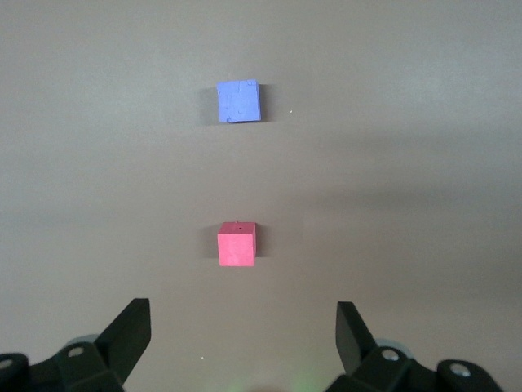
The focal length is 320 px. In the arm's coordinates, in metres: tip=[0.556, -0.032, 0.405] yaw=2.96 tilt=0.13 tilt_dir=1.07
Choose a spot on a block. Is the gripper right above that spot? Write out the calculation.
Block: pixel (236, 236)
Where the gripper would land: (267, 184)
Error right in the image ≈ -0.051 m
Error up in the image ≈ -0.076 m
Image right, in the arm's axes = (cos(yaw), sin(yaw)) = (cos(2.96), sin(2.96)) = (-0.984, 0.181)
Image up, in the arm's axes = (-sin(yaw), cos(yaw)) = (-0.181, -0.984)
Move = error right × image right + error up × image up = -0.051 × (-0.984, 0.181) + (-0.076) × (-0.181, -0.984) = (0.064, 0.066) m
Target = tip + move = (0.556, -0.032) + (0.064, 0.066) = (0.620, 0.034) m
Distance to move = √(0.064² + 0.066²) = 0.092 m
Lined up (within 0.02 m)? 0.092 ≥ 0.02, so no
